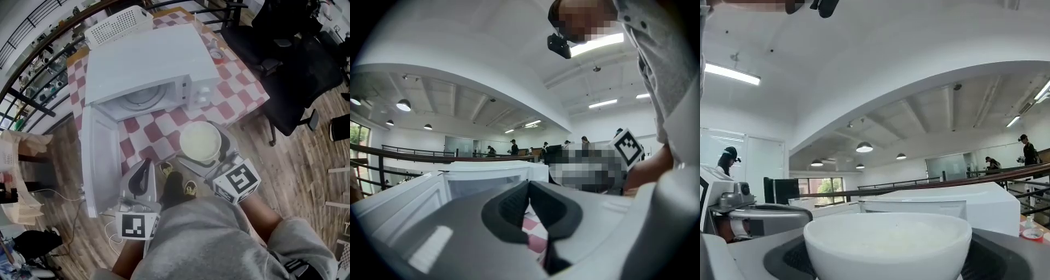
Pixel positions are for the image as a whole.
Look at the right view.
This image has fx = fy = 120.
### Compute the depth of the point at (865, 60) in camera coordinates. A rough figure will do. Answer in a sentence.
The distance from the camera to the point at (865, 60) comes out to 7 feet.

### The white microwave @ (941, 203) and the point at (952, 89): which is further from the camera? Answer in a sentence.
Between the white microwave @ (941, 203) and the point at (952, 89), the more distant from the lens is the point at (952, 89).

### Are the camera and the point at (909, 205) separated by more than 1.1 feet?
Nope.

### What's the distance from my viewpoint to the point at (808, 107)? A rough figure will do. Answer in a sentence.
The point at (808, 107) appears at a camera distance of 9 feet.

### What distance separates the point at (942, 62) from the camera? A rough figure will do. Answer in a sentence.
In this image, the depth of the point at (942, 62) is roughly 4 feet.

### How far does the white microwave @ (941, 203) sit from the point at (946, 100)? A rough figure will do. Answer in a sentence.
The direct distance between the point at (946, 100) and the white microwave @ (941, 203) works out to 15 feet.

